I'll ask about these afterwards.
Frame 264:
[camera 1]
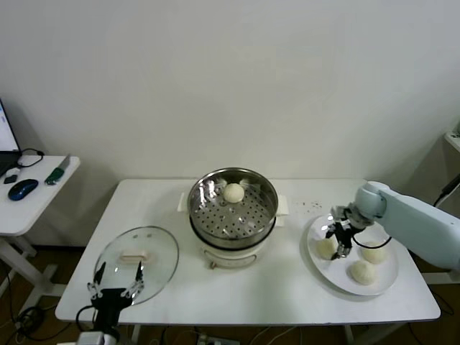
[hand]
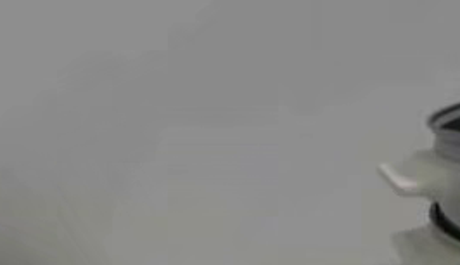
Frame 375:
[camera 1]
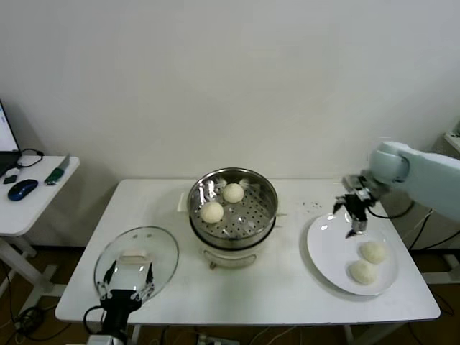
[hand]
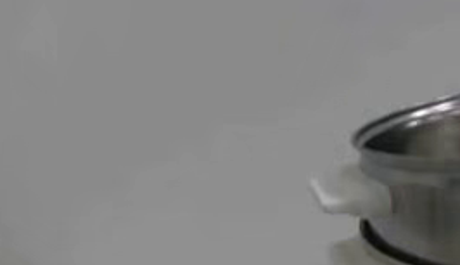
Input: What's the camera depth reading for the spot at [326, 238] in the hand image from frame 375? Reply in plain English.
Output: Approximately 74.3 centimetres.
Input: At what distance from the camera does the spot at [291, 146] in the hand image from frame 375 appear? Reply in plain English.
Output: About 72.8 centimetres.
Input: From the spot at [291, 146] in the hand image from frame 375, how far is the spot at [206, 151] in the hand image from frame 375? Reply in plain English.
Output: It comes to 10.6 centimetres.
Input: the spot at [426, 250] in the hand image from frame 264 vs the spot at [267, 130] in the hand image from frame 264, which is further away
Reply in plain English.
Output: The spot at [267, 130] in the hand image from frame 264 is the farther one.
